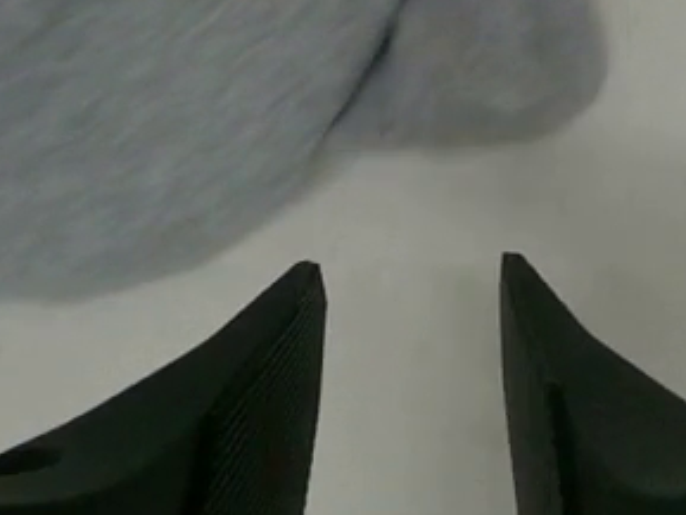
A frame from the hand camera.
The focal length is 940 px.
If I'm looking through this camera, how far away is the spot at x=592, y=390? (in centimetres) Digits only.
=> 9.2
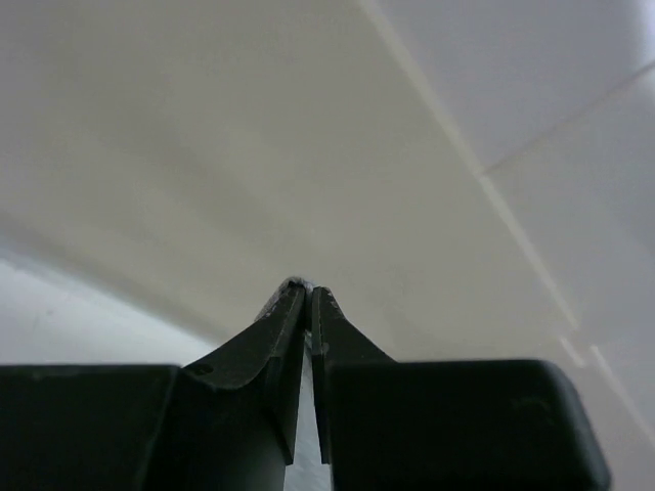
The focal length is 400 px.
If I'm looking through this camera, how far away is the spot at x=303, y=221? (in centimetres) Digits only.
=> 57.9
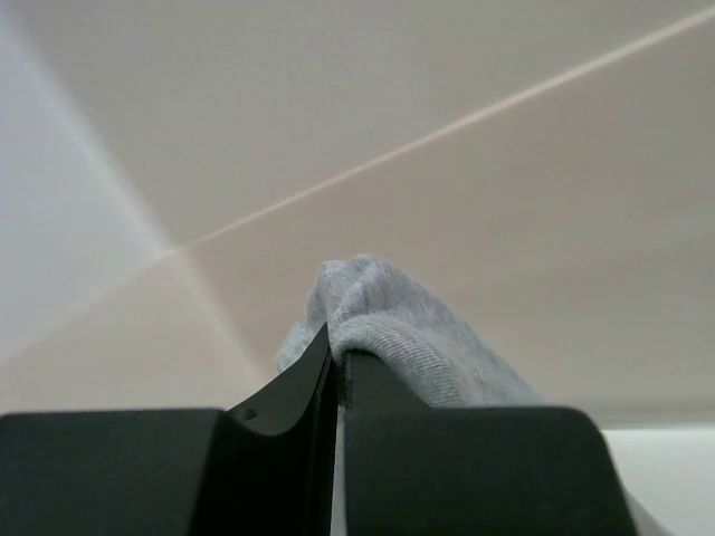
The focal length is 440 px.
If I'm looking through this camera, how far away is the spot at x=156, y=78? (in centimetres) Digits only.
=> 78.1
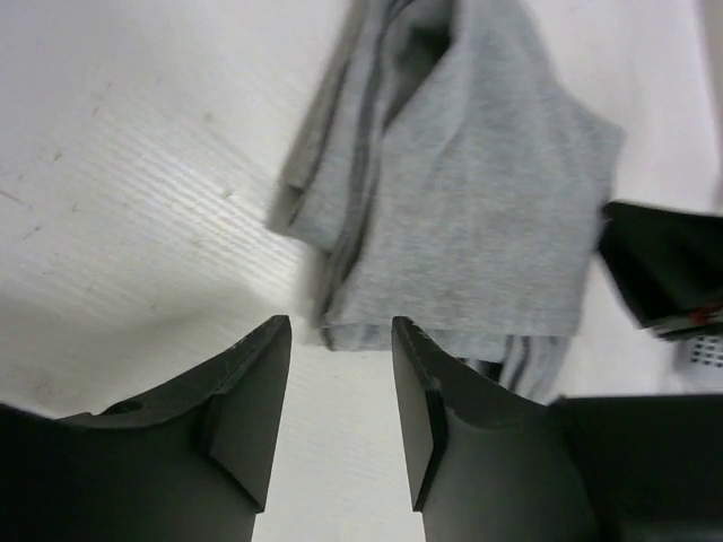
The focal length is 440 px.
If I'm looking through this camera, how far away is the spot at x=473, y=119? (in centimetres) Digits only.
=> 20.1
